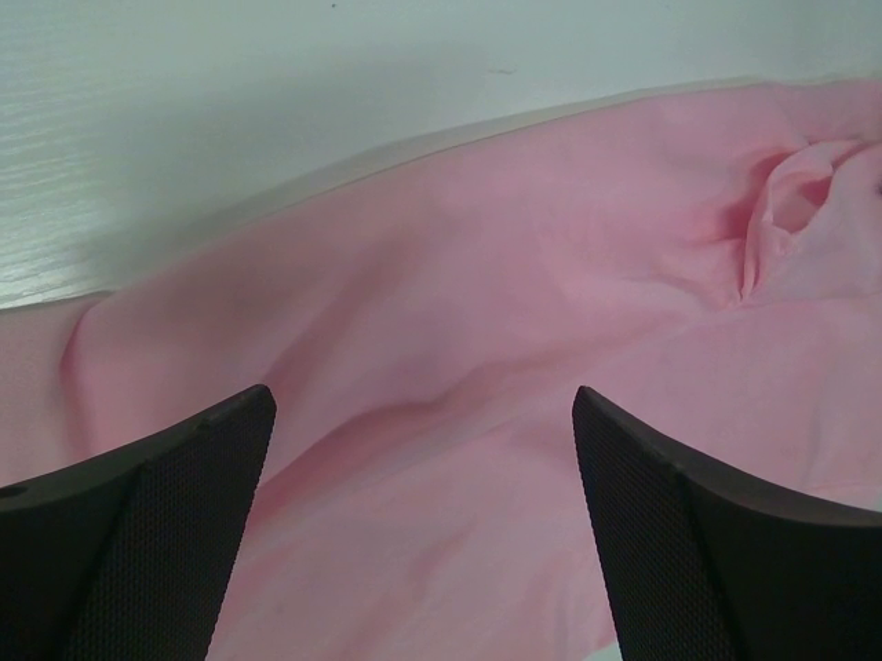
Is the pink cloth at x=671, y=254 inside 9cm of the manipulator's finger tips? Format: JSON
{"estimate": false}
